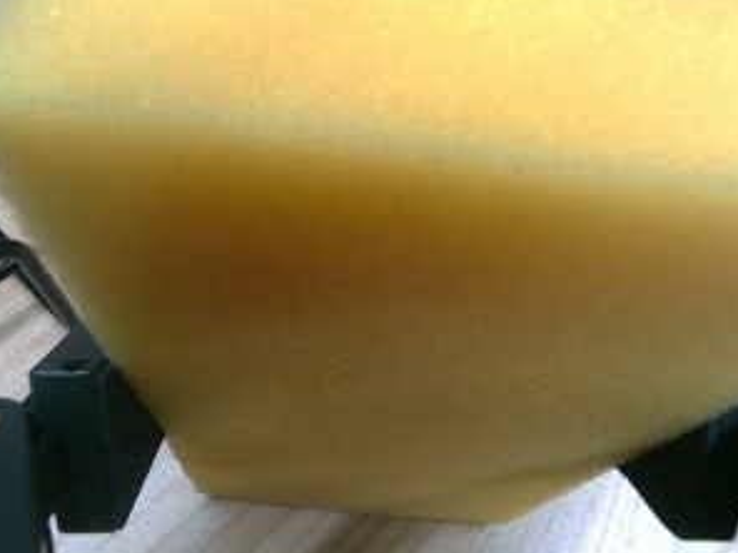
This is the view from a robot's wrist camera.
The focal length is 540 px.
distance camera the yellow foam located at 440,262
Report lengths in centimetres. Return JSON. -> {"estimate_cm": 3.7}
Along the viewing direction, how far away is the spot at pixel 524,469? Report lengths in centimetres. Return JSON. -> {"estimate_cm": 7.5}
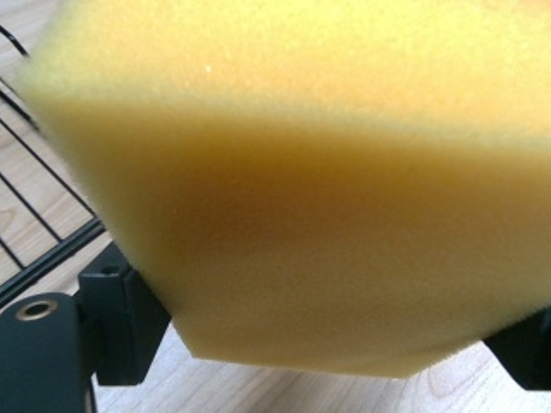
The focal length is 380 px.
distance camera the spot at pixel 159,370
Report lengths in centimetres. Return JSON. -> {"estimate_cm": 16.4}
Along the viewing direction, how far away is the yellow sponge located at 360,197? Report lengths in centimetres. Return JSON. -> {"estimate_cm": 3.6}
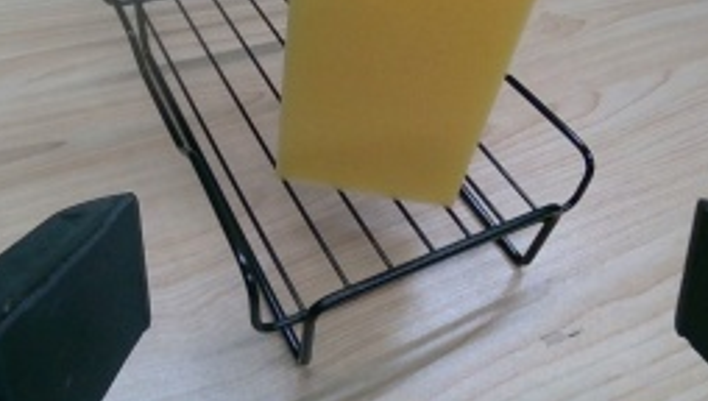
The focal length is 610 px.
distance camera the sponge located at 408,26
Report lengths in centimetres. Return JSON. -> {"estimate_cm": 17.6}
Along the viewing direction, how far away is the spot at pixel 299,45? Report lengths in centimetres. Return JSON. -> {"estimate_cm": 18.4}
